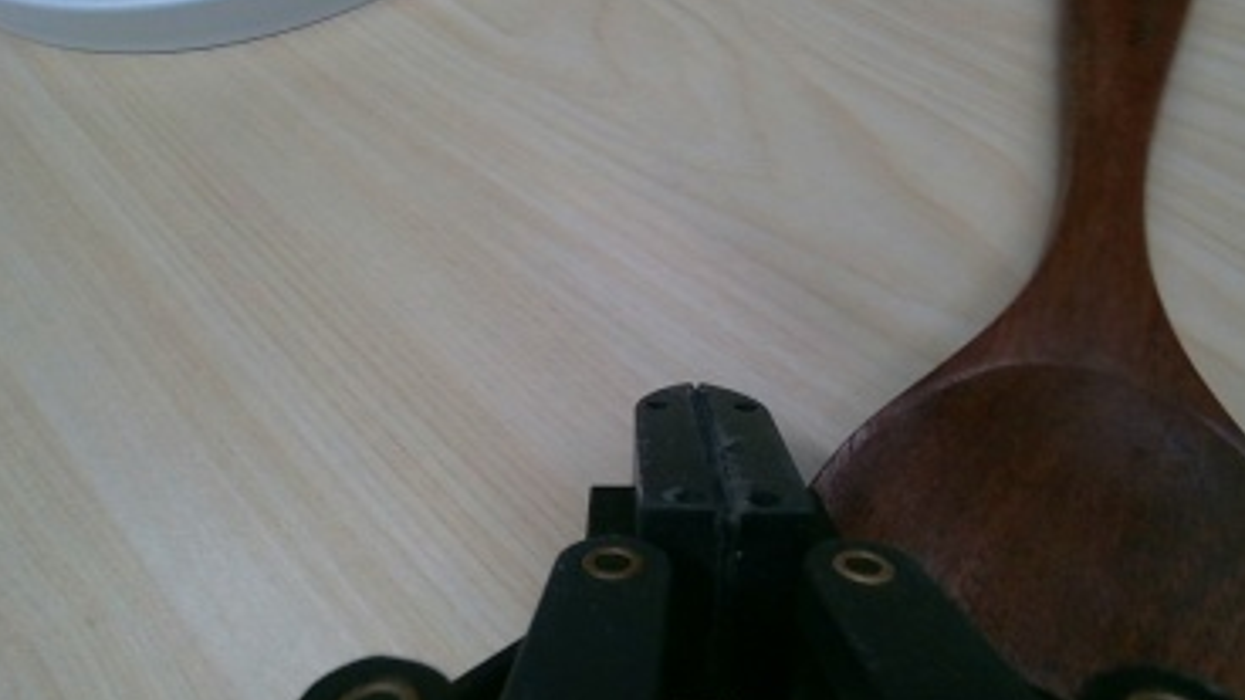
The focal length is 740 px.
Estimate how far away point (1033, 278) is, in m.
0.104
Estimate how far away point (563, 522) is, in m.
0.117
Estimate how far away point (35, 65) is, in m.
0.182
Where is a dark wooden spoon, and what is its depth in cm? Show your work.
Position in the image: (1057, 471)
Edge pixels: (817, 477), (1198, 380)
Size in pixels = √((1198 − 817)² + (477 − 380)²) = 393 px
Real size ≈ 5.1 cm
Depth = focal length × real size / size in pixels = 740 × 5.1 / 393 = 9.6 cm
